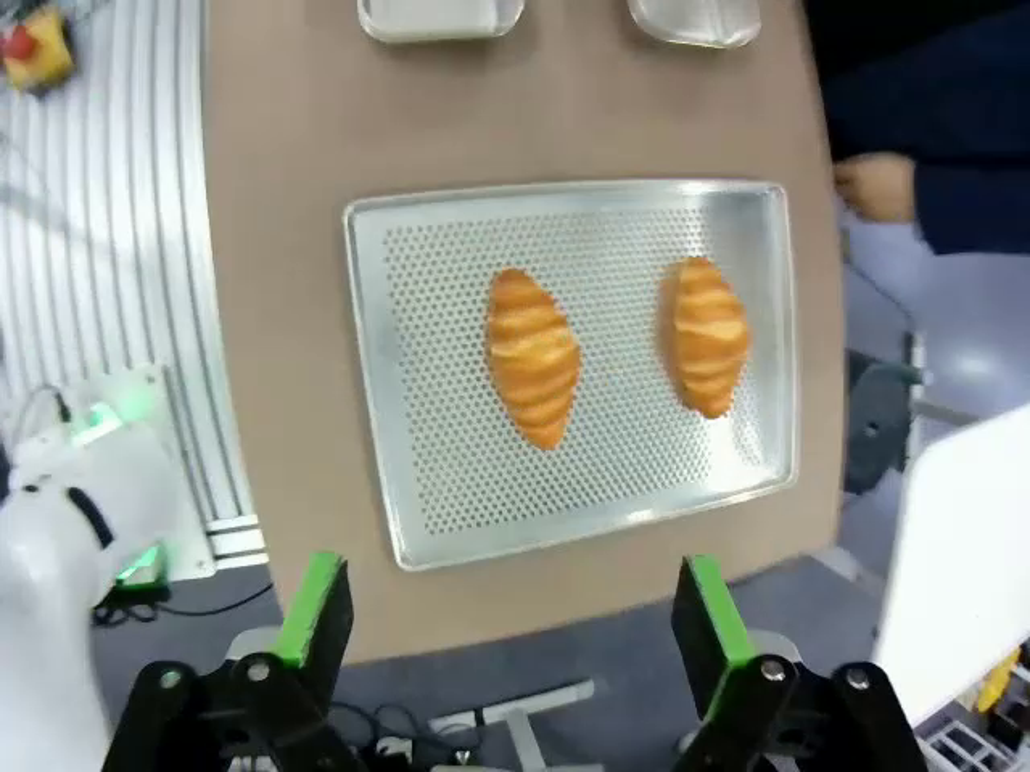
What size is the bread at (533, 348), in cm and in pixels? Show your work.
Actual size ≈ 12.9 cm
Edge pixels: (533, 280), (533, 443)
Size in pixels = 443 - 280 = 163 px
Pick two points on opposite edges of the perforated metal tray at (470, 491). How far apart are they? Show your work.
Actual size ≈ 31.0 cm
Edge pixels: (561, 184), (600, 533)
Size in pixels = √((600 - 561)² + (533 - 184)²) = 351 px
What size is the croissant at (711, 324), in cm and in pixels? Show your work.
Actual size ≈ 13.4 cm
Edge pixels: (711, 264), (711, 417)
Size in pixels = 417 - 264 = 153 px
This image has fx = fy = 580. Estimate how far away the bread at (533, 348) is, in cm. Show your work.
Distance from the camera = focal length × actual size / size in pixels = 580 × 12.9 / 163 = 45.9 cm
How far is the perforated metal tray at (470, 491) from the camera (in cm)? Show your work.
Distance from the camera = focal length × actual size / size in pixels = 580 × 31.0 / 351 = 51.2 cm
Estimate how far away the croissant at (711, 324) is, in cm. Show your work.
Distance from the camera = focal length × actual size / size in pixels = 580 × 13.4 / 153 = 50.8 cm
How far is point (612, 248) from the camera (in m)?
0.48
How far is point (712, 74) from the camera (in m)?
0.48
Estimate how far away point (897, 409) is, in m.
1.19
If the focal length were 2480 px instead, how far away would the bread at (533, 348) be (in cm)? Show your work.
Distance from the camera = focal length × actual size / size in pixels = 2480 × 12.9 / 163 = 196.3 cm
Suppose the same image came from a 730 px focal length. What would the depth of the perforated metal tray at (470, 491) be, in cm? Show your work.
Distance from the camera = focal length × actual size / size in pixels = 730 × 31.0 / 351 = 64.5 cm
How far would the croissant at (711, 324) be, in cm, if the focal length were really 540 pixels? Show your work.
Distance from the camera = focal length × actual size / size in pixels = 540 × 13.4 / 153 = 47.3 cm
